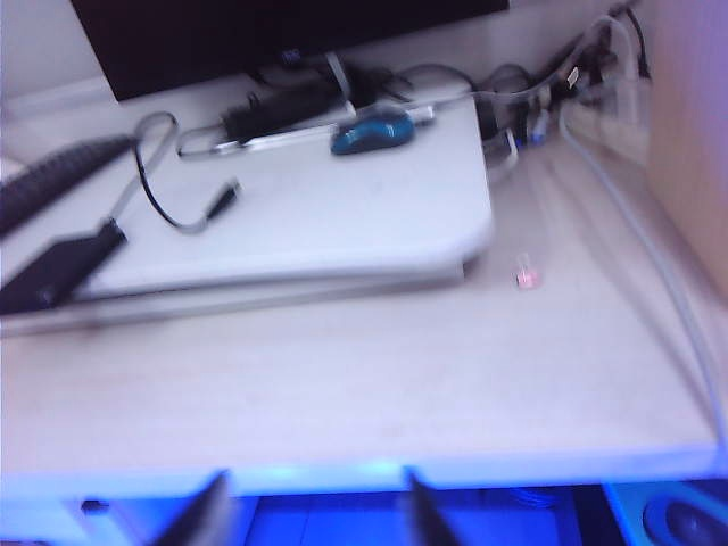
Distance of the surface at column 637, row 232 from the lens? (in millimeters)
426
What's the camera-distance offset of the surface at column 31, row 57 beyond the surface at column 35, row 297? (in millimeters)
451
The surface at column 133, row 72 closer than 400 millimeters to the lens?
No.
